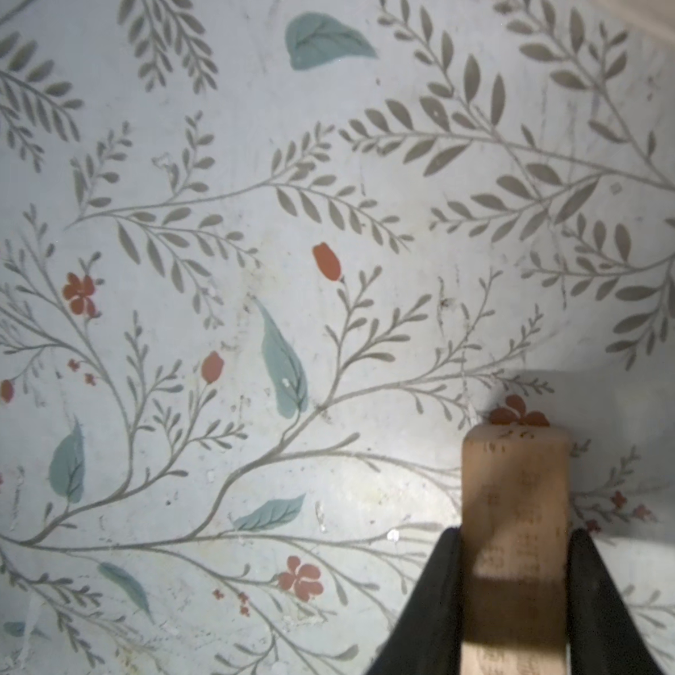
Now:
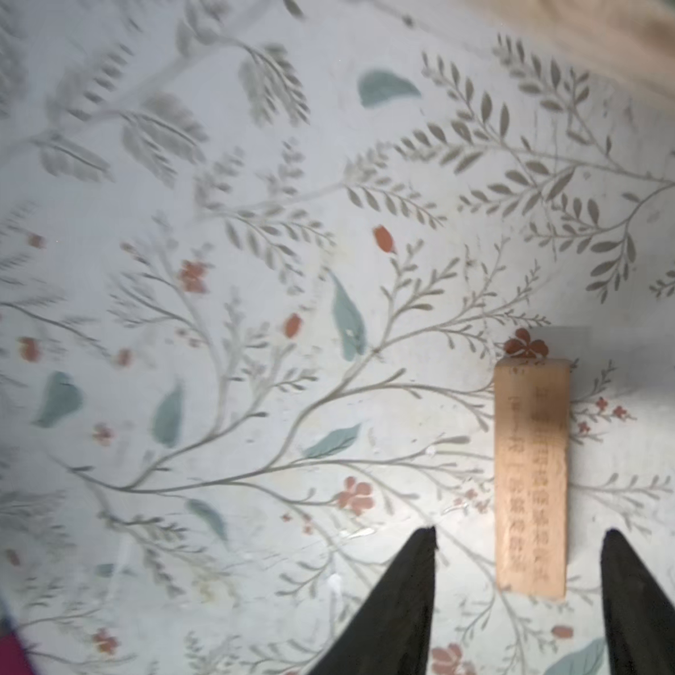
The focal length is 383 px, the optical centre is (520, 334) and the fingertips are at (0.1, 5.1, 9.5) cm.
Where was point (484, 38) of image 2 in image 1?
out of view
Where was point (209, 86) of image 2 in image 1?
[78, 27]
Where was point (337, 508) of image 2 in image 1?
[278, 590]
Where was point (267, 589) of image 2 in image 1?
[200, 669]
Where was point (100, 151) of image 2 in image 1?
out of view
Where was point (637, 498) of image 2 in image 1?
[657, 617]
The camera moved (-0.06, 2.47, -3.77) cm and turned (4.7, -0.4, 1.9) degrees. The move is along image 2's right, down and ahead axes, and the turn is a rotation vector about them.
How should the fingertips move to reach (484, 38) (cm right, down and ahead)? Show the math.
In image 1: out of view, so can't triangulate
Estimated depth ≈ 12.5 cm
Right of the camera ≈ -1.1 cm
Down from the camera ≈ -9.0 cm
From the fingertips = (right, down, depth) - fingertips = (-1.1, -9.0, 12.5) - (0.1, 5.1, 9.5) = (-1.2, -14.1, 3.0) cm
Between the fingers? no
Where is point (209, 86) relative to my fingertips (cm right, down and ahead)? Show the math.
In image 1: (78, 27)
Lens distortion: small
Without the rotation = (78, 27) rotated by (-4.7, 0.4, -1.9) degrees = (100, 91)
Shift in x = 100 - 209 = -109 px
Pixels from centre = 100 - 520 = -420 px
Depth = (focal length * move right - pixels from centre * move ahead) / shift = (383 * (-0.06) - (-420) * (-3.77)) / (-109) = (-22.98 - 1583.4) / (-109) = -1606.38 / (-109) = 14.7 cm
Right of the camera ≈ -12.0 cm
Down from the camera ≈ -8.9 cm
From the fingertips = (right, down, depth) - fingertips = (-12.0, -8.9, 14.7) - (0.1, 5.1, 9.5) = (-12.1, -14.0, 5.2) cm
Between the fingers? no
